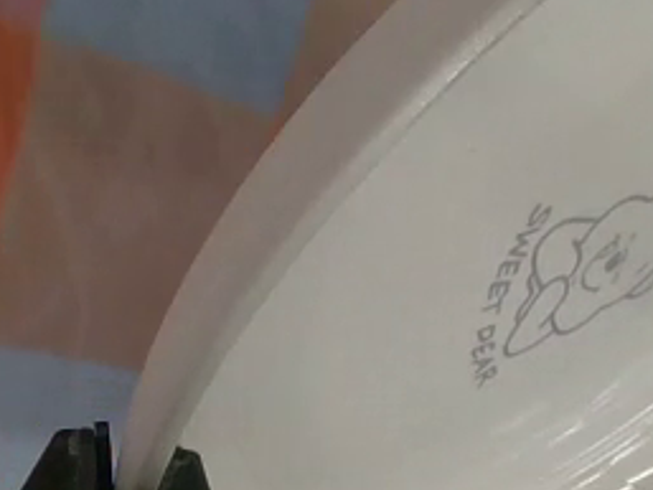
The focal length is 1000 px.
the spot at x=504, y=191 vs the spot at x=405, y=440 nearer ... the spot at x=504, y=191
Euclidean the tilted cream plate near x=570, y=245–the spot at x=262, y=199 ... 82 mm
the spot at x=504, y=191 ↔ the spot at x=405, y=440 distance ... 58 mm
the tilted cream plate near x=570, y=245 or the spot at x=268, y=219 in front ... the spot at x=268, y=219
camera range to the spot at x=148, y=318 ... 365 mm
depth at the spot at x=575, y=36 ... 134 mm
